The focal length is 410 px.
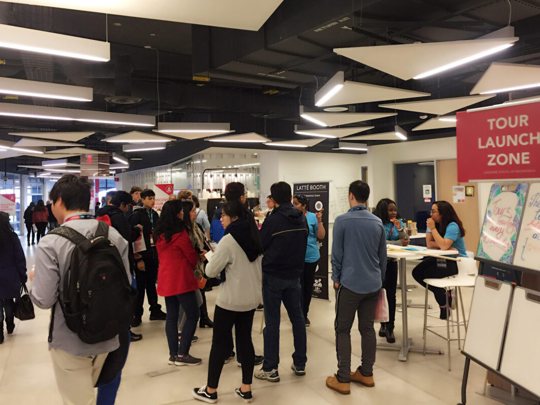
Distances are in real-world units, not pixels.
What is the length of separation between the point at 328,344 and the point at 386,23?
362cm

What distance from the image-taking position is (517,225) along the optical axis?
2.84m

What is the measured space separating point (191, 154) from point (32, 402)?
9.73 metres

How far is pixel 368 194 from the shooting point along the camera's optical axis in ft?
12.3

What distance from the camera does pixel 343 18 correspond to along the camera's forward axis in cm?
406

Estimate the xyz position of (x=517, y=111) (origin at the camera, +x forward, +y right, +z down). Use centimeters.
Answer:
(297, 180, -66)

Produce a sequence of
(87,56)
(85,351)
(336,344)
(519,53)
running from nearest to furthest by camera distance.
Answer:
1. (85,351)
2. (336,344)
3. (87,56)
4. (519,53)

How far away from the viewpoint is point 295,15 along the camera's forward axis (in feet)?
14.9

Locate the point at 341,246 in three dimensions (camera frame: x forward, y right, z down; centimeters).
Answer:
(354, 61, 38)

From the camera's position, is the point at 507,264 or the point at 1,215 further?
the point at 1,215

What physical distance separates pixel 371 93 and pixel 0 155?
12590 millimetres

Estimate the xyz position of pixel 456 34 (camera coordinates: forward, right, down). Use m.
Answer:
(5.40, 2.45, -2.21)

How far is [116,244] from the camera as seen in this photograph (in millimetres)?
2281

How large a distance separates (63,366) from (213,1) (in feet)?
9.71

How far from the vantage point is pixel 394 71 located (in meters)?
4.63

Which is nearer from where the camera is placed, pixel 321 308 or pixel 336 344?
pixel 336 344

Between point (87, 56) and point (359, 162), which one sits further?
point (359, 162)

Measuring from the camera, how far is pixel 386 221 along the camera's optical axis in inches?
215

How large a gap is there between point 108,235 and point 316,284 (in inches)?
194

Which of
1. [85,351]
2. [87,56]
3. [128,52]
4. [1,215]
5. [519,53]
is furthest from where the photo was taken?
[128,52]

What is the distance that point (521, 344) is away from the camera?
261cm

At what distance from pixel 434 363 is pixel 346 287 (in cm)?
151

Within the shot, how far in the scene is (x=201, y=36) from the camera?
5711mm
